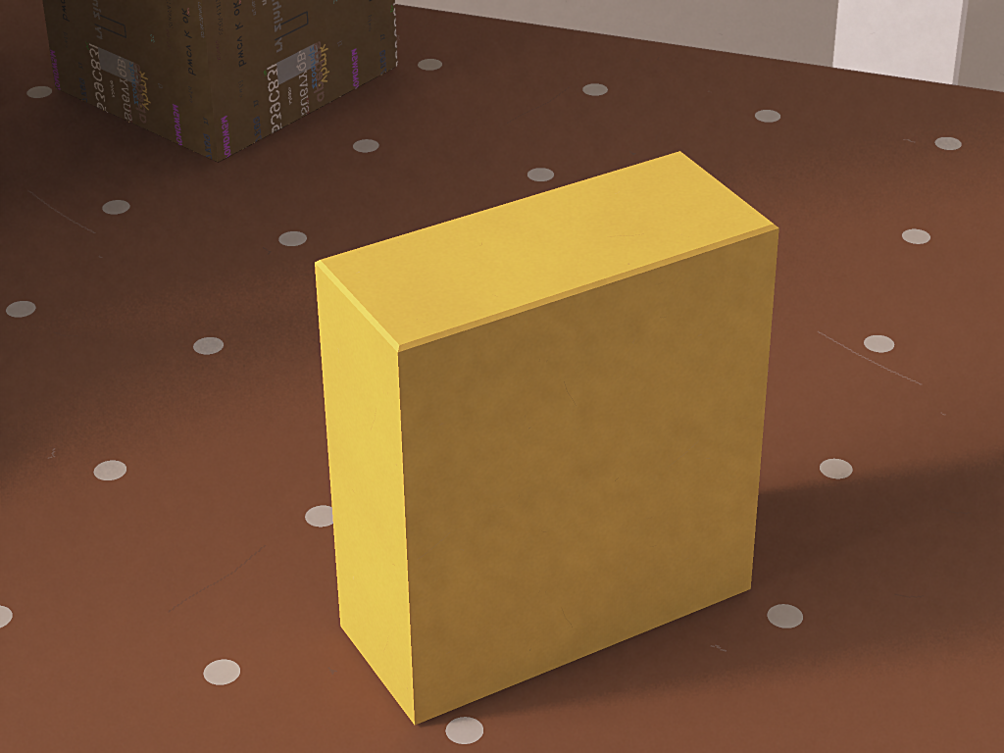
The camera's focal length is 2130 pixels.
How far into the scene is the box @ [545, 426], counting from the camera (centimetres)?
That's 40.2 centimetres.
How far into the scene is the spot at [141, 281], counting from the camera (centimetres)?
That's 56.1 centimetres.
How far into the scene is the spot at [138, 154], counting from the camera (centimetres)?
That's 61.6 centimetres.
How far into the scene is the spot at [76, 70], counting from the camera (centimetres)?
That's 63.6 centimetres.
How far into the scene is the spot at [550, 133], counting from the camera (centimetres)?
That's 62.4 centimetres.
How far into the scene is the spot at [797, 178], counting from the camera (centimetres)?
That's 60.1 centimetres.
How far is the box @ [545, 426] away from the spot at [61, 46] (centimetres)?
Looks like 29.2 centimetres.
